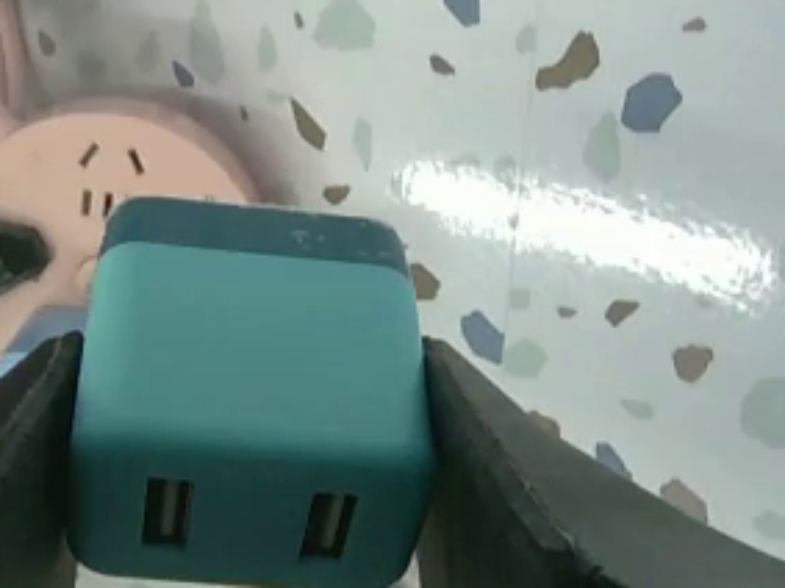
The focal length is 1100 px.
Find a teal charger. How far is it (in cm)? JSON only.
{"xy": [253, 450], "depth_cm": 11.5}
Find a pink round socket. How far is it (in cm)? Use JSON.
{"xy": [56, 176], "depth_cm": 31.8}
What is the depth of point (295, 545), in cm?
12.2
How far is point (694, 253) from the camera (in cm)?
25.5
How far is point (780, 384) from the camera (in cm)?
24.8
